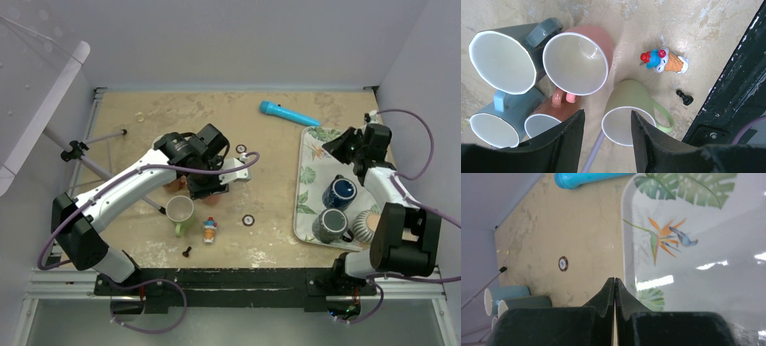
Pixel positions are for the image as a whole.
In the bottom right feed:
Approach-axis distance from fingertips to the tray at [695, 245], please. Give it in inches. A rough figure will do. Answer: 3 in
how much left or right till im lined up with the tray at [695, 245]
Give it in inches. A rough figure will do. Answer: 4 in to the right
